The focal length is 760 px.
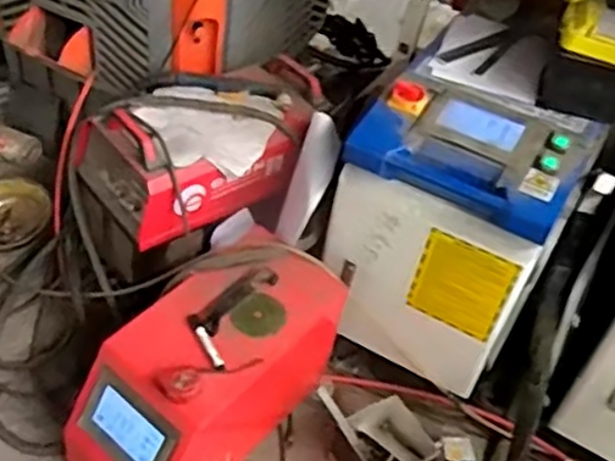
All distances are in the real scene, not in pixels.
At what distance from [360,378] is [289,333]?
41.8cm

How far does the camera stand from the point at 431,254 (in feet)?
5.146

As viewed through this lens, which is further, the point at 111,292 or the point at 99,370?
the point at 111,292

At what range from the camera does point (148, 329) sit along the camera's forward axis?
144.4 cm

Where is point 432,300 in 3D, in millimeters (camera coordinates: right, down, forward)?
(259, 147, 1626)

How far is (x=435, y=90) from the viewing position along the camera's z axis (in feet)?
5.190

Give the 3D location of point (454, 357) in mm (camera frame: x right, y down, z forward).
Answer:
(315, 276, 1690)

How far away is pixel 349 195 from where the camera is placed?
1602 millimetres

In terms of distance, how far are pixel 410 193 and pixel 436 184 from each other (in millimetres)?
54

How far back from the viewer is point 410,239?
62.52 inches

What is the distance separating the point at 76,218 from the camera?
6.065ft

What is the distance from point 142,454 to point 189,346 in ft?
0.700

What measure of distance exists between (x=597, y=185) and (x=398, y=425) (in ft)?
2.140

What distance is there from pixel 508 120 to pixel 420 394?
2.208ft

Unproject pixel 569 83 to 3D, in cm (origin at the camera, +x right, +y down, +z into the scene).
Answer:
(51.1, -29.0, 154.0)

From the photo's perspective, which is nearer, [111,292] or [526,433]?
[526,433]

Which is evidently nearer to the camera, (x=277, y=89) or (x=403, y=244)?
(x=403, y=244)

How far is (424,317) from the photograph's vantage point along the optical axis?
167.9 cm

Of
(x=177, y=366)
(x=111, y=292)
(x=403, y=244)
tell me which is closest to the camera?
(x=177, y=366)

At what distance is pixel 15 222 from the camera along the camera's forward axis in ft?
6.878

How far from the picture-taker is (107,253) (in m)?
1.784

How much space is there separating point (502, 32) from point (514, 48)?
6.4 cm

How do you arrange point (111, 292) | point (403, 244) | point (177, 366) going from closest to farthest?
point (177, 366) → point (403, 244) → point (111, 292)
